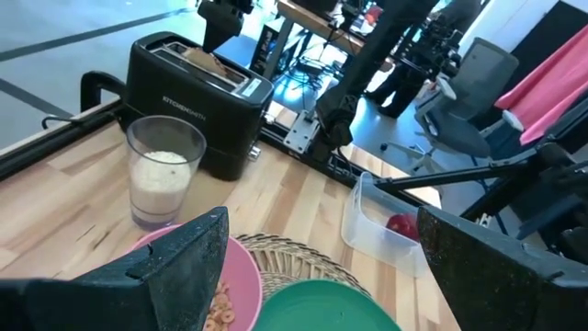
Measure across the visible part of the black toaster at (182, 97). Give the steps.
Real size ~ 21.8 cm
Edges: (128, 70), (257, 135)
Size in pixels = sqrt((257 - 128)**2 + (135 - 70)**2) = 144 px
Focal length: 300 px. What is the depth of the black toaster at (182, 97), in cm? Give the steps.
Depth = focal length * real size / size in pixels = 300 * 21.8 / 144 = 45.4 cm
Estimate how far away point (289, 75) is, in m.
2.816
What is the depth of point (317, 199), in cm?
60.2
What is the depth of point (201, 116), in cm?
46.3
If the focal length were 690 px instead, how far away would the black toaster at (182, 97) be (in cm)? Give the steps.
Depth = focal length * real size / size in pixels = 690 * 21.8 / 144 = 104.5 cm
